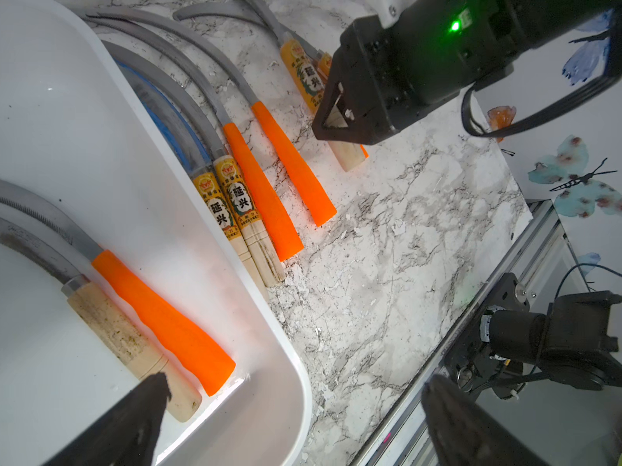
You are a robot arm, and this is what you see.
How much approach distance remains between the fingertips and the white shallow rectangular tray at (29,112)?
A. 110 mm
B. 71 mm
C. 171 mm
Answer: C. 171 mm
How much approach distance remains between the fingertips and the orange-handled sickle at (200,355)?
A. 14 mm
B. 27 mm
C. 52 mm
D. 98 mm
Answer: D. 98 mm
how much do we shift the wrist sideways to center the fingers on the white shallow rectangular tray
A. 213 mm right
B. 213 mm left
Answer: B. 213 mm left
Is the orange-handled sickle at (200,355) leftward or rightward of the gripper?
A. right
B. left
Answer: B. left
For alignment with the white shallow rectangular tray, how much vertical motion in the tool frame does the gripper need?
A. 77 mm down
B. 77 mm up
Answer: B. 77 mm up
